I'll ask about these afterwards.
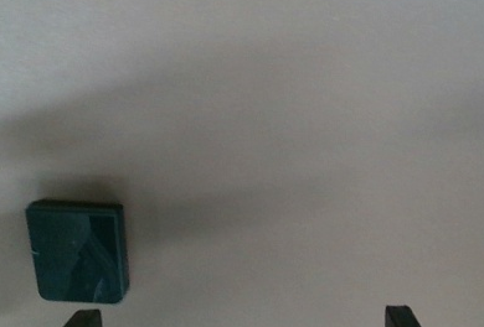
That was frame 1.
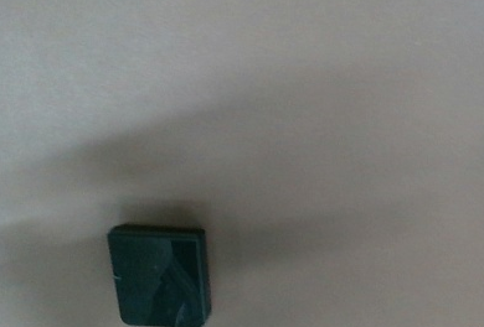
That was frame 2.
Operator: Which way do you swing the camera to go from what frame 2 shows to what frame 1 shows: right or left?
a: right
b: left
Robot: a: right
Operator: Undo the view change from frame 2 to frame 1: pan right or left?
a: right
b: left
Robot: b: left
